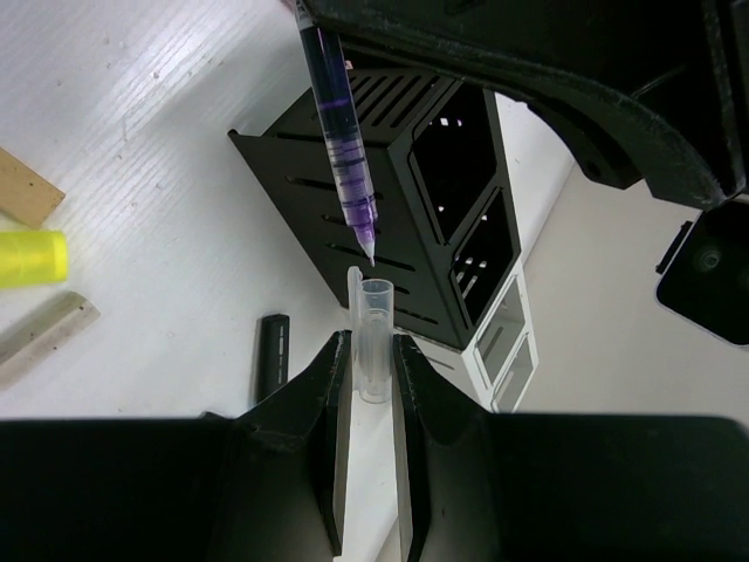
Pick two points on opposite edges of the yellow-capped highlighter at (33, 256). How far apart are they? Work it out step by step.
Actual size ≈ 2.5 cm
Opposite edges: (33, 231), (33, 283)
Apparent size = 283 - 231 = 52 px
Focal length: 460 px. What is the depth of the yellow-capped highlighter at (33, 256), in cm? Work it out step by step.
Distance from the camera = focal length * actual size / apparent size = 460 * 2.5 / 52 = 22.1 cm
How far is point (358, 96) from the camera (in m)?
0.28
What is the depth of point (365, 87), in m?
0.28
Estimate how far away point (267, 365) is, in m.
0.36
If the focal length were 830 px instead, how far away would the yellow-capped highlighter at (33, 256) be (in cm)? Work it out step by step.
Distance from the camera = focal length * actual size / apparent size = 830 * 2.5 / 52 = 39.9 cm
